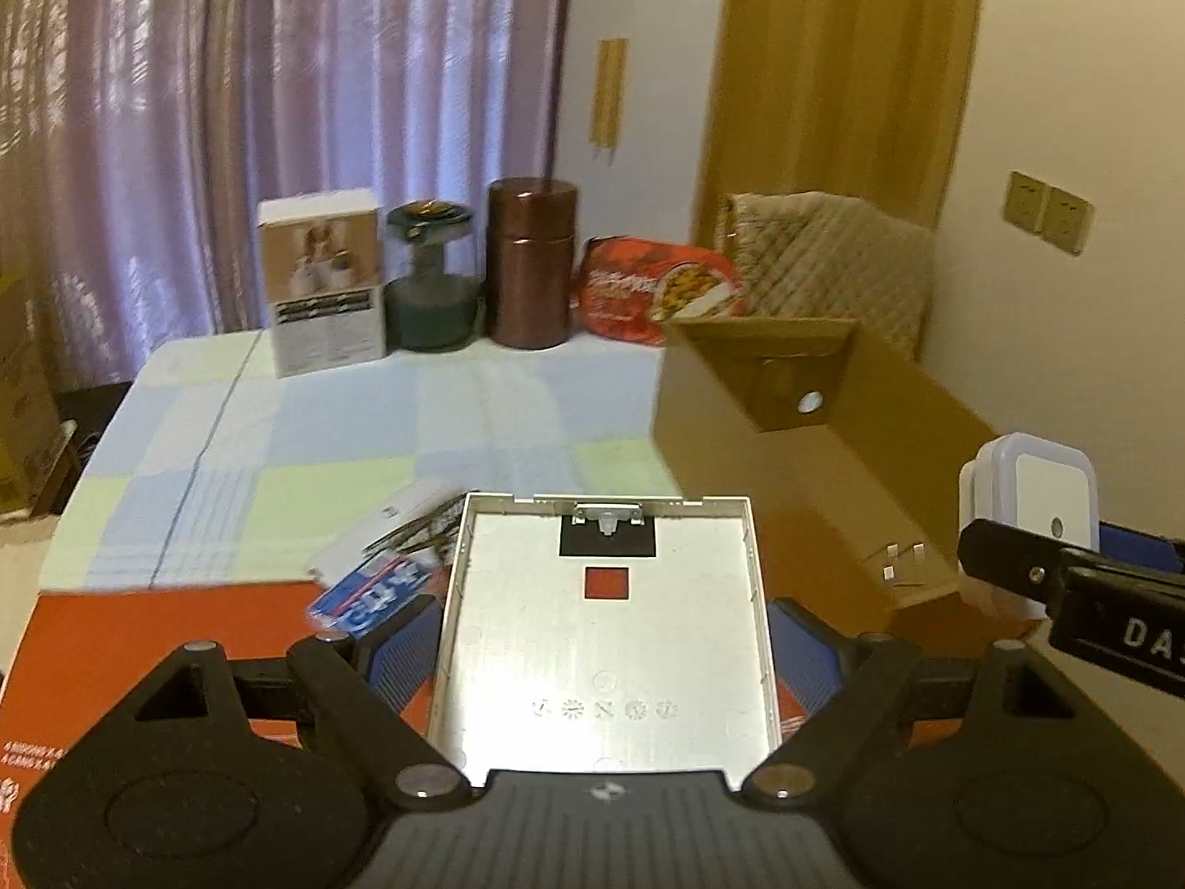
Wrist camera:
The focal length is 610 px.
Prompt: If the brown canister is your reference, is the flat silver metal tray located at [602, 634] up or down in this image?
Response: down

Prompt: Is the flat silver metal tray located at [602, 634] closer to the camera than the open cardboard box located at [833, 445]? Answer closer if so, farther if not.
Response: closer

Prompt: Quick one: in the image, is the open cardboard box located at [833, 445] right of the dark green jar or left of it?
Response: right

